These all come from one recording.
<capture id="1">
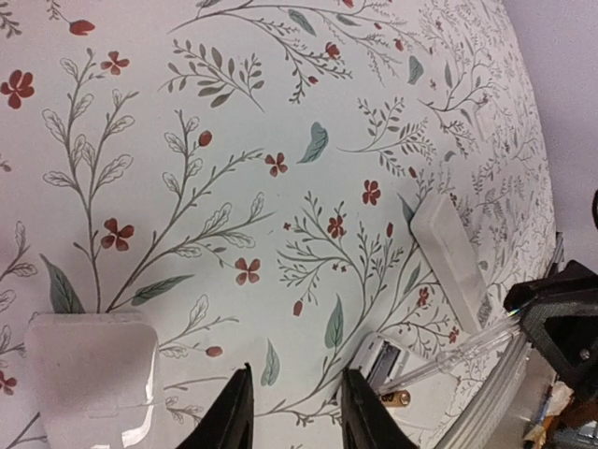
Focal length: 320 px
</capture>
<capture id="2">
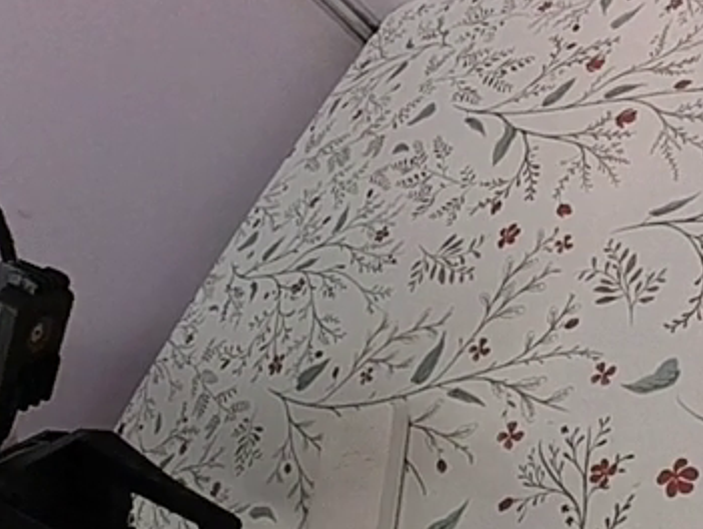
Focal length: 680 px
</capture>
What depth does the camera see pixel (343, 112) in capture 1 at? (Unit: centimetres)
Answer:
That's 18.4 cm.
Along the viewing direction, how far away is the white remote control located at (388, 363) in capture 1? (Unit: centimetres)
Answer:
Approximately 18.1 cm.
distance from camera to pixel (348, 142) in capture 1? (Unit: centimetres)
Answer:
18.5 cm.
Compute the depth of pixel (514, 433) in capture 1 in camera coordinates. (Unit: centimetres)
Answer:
Depth: 44.3 cm.
